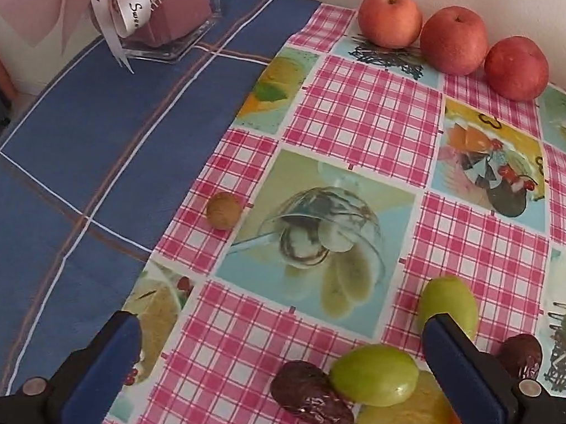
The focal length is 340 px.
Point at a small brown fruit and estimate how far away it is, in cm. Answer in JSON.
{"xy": [222, 210], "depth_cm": 22.6}
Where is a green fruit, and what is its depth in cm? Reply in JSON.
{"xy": [379, 375], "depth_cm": 16.1}
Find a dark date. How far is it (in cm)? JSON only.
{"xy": [302, 388], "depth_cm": 16.5}
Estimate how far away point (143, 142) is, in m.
0.286
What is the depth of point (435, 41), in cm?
29.3
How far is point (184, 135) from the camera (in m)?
0.287
